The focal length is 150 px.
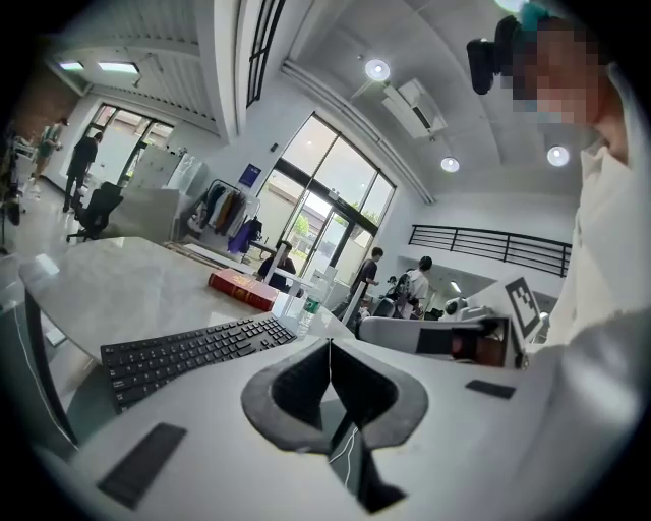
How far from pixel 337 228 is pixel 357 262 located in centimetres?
117.8

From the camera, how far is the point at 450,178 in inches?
146.62

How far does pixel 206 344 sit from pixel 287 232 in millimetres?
3352

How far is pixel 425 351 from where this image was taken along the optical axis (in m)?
0.097

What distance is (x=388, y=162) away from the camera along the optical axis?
12.627 feet

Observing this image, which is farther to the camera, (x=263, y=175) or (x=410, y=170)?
(x=410, y=170)

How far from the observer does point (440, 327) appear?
9.9cm

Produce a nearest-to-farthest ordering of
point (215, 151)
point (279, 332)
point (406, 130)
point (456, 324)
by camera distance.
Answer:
point (456, 324) → point (279, 332) → point (215, 151) → point (406, 130)

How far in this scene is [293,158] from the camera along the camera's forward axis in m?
3.080

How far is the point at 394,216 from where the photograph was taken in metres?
4.336

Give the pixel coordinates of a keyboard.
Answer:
[187,350]

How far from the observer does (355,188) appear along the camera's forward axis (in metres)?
3.916

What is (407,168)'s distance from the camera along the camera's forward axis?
11.835ft

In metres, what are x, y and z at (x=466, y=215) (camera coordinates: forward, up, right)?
(3.392, 1.362, 3.950)

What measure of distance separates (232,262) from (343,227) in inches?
110.59

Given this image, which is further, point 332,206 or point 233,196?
point 332,206

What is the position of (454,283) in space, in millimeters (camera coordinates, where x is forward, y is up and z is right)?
(4042, -651, 4006)

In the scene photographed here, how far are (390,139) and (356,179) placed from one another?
1425 millimetres
